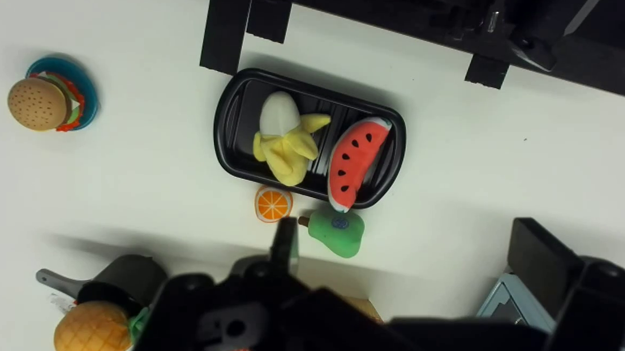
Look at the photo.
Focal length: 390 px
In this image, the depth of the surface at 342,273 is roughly 643 millimetres.
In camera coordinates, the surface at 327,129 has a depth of 544 millimetres.
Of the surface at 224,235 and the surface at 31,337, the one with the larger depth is the surface at 31,337.
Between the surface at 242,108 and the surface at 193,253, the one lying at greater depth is the surface at 193,253.
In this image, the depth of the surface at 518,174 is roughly 559 millimetres.
